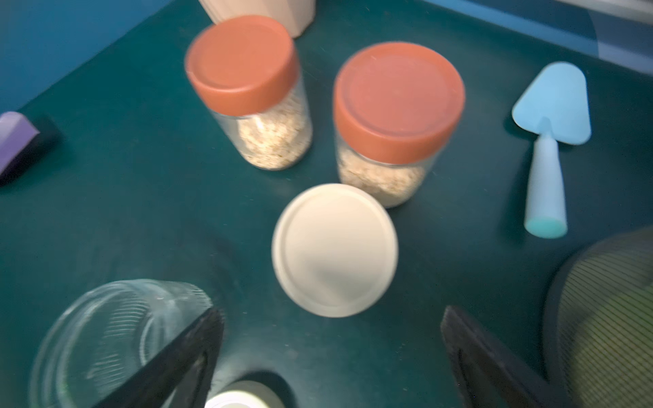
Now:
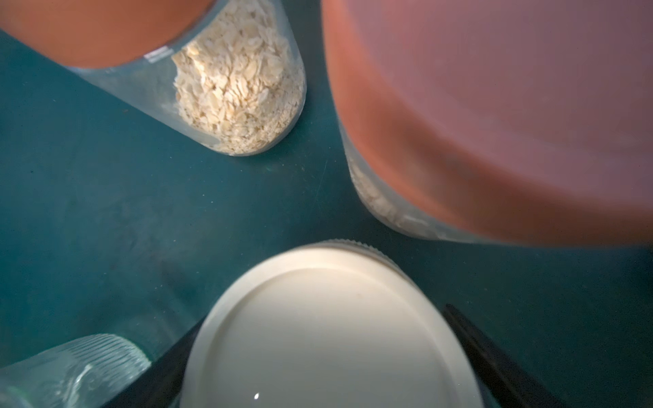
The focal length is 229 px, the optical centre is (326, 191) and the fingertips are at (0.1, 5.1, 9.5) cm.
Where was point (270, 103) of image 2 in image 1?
[297, 138]
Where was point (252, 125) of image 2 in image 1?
[287, 149]
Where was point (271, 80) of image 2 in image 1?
[299, 126]
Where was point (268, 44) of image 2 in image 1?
[298, 111]
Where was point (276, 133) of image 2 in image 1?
[296, 156]
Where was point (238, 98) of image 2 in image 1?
[282, 134]
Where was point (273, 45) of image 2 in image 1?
[300, 111]
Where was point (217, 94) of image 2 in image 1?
[270, 132]
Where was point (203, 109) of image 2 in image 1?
[261, 140]
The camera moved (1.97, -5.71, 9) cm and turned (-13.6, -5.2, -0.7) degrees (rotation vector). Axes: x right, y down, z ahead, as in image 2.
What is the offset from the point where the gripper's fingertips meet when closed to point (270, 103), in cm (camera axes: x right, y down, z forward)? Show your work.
Match in image 1: (297, 138)
Lens distortion: small
With the camera's turn undone = (297, 138) rotated by (13.6, 5.2, 0.7) degrees = (317, 77)
Disparity in x = 317 - 270 = 47 px
Pixels from centre = 317 - 326 = -9 px
Depth = (focal length * move right - pixels from centre * move ahead) / disparity = (229 * 1.97 - (-9) * 9) / 47 = (451.13 - (-81)) / 47 = 532.13 / 47 = 11.3 cm
Right of the camera ≈ -2.8 cm
Down from the camera ≈ -4.0 cm
Offset = (right, down, depth) - fingertips = (-2.8, -4.0, 11.3) - (0.1, 5.1, 9.5) = (-2.9, -9.1, 1.8) cm
Would closing now pinch that exact spot? no
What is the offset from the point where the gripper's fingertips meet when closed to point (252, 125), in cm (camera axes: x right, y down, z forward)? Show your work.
Match in image 1: (287, 149)
Lens distortion: small
With the camera's turn undone = (287, 149) rotated by (13.6, 5.2, 0.7) degrees = (307, 90)
Disparity in x = 307 - 252 = 55 px
Pixels from centre = 307 - 326 = -19 px
Depth = (focal length * move right - pixels from centre * move ahead) / disparity = (229 * 1.97 - (-19) * 9) / 55 = (451.13 - (-171)) / 55 = 622.13 / 55 = 11.3 cm
Right of the camera ≈ -3.7 cm
Down from the camera ≈ -3.0 cm
Offset = (right, down, depth) - fingertips = (-3.7, -3.0, 11.3) - (0.1, 5.1, 9.5) = (-3.8, -8.1, 1.8) cm
Would closing now pinch that exact spot? no
